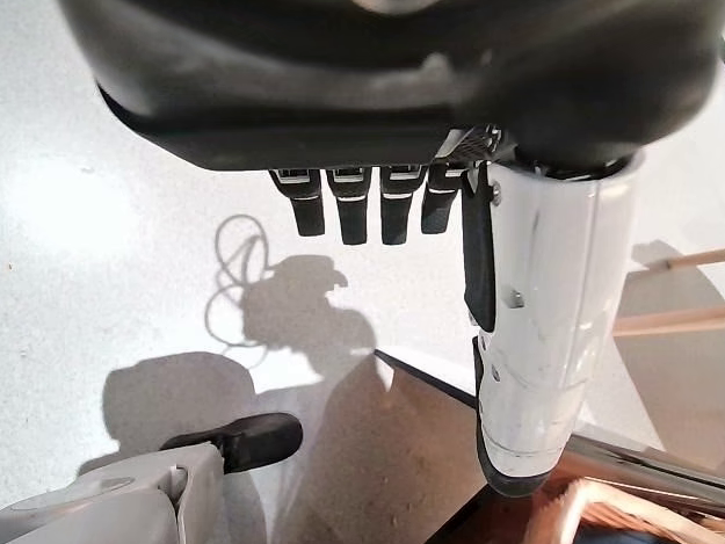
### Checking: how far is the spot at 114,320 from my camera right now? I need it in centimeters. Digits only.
51

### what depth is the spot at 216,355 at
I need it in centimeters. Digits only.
53

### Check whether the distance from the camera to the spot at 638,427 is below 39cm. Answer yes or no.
no

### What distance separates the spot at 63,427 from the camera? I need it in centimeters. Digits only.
48

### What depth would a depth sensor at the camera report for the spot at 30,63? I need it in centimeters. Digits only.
55

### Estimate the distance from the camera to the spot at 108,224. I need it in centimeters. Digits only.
53

